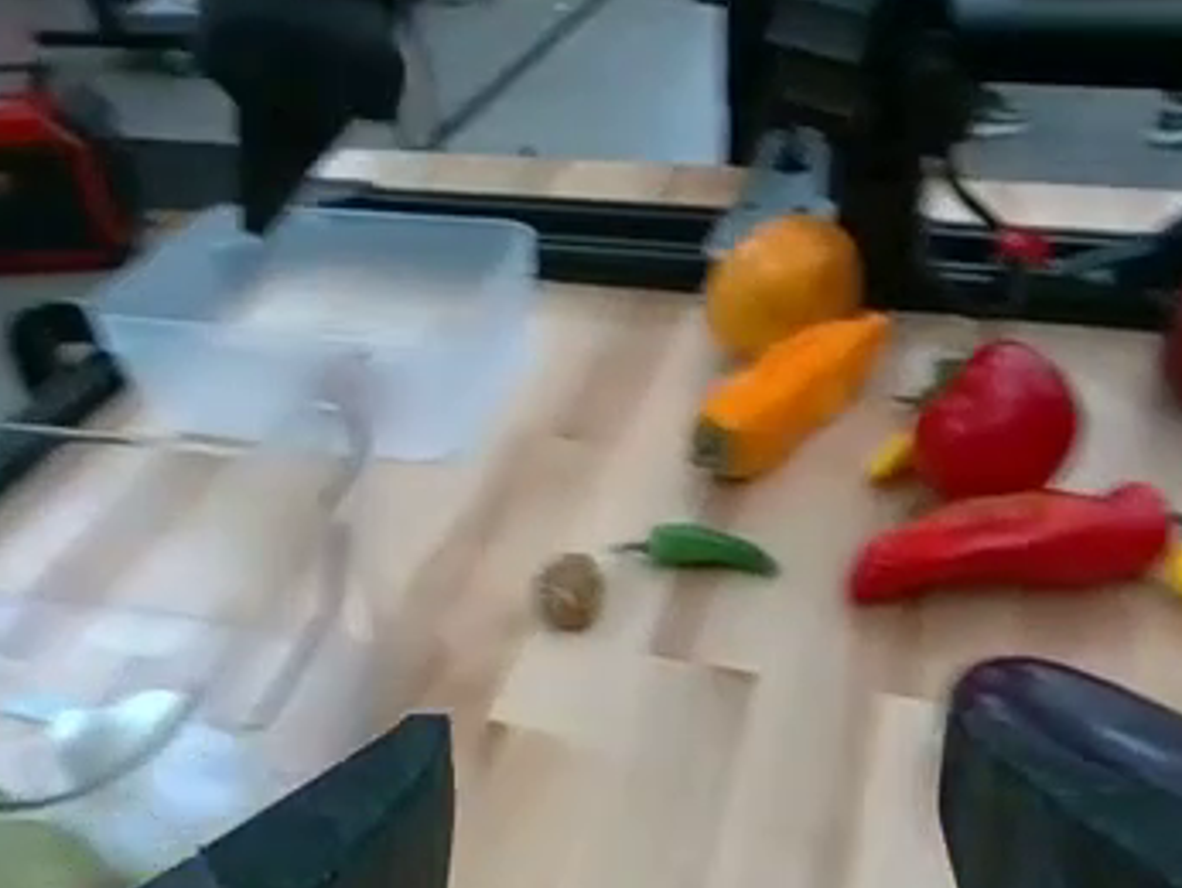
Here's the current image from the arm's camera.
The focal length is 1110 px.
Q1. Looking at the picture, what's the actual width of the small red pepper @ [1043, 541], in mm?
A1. 33 millimeters

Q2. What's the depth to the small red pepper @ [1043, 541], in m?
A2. 0.403 meters

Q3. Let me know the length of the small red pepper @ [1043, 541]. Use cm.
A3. 11.5 centimeters

